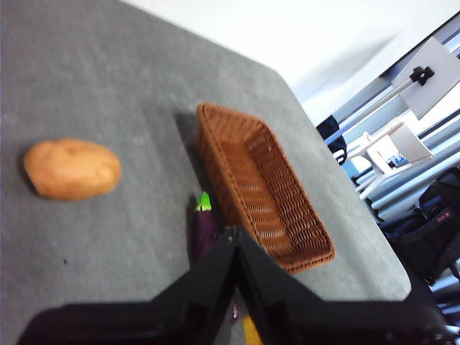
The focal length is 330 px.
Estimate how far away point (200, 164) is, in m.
0.526
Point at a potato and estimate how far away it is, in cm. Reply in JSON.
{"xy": [72, 169], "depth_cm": 30.5}
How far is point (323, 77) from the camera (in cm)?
137.2
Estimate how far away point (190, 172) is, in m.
0.500
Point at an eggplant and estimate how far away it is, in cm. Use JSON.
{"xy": [205, 228], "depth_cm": 41.2}
